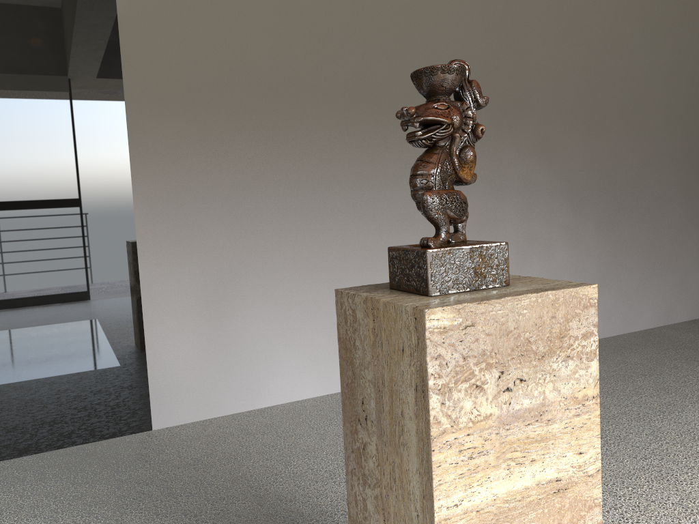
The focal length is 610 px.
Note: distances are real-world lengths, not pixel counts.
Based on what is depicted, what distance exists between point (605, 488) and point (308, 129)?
5.78 feet

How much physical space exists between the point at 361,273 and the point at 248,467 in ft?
3.50

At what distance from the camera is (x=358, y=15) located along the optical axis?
8.89 ft

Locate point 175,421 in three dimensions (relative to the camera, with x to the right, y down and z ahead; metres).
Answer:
(-0.70, 0.67, 2.44)

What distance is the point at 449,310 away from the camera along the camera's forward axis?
2.74 feet

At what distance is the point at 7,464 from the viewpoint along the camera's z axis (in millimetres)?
2136

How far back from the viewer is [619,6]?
3.43 meters

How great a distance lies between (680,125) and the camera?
3714 millimetres

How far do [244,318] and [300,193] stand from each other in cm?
59

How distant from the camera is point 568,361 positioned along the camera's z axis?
3.08ft

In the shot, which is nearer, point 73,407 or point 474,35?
point 73,407

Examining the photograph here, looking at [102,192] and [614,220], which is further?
[614,220]

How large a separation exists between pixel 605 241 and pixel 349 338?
2.86 m

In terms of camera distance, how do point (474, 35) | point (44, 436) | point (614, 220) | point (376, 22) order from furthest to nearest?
point (614, 220)
point (474, 35)
point (376, 22)
point (44, 436)

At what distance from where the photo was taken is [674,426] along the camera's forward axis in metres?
2.15

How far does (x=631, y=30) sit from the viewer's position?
11.4 ft

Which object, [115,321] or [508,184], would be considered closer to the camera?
[115,321]

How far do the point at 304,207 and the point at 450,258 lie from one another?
1751mm

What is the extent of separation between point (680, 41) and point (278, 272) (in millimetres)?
2895

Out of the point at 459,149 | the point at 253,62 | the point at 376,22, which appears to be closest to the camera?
the point at 459,149

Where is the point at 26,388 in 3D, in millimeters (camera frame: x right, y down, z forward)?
(-1172, 481, 2196)

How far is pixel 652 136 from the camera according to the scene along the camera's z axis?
3606mm

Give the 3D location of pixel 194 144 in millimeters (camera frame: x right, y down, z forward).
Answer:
(-620, -443, 2418)
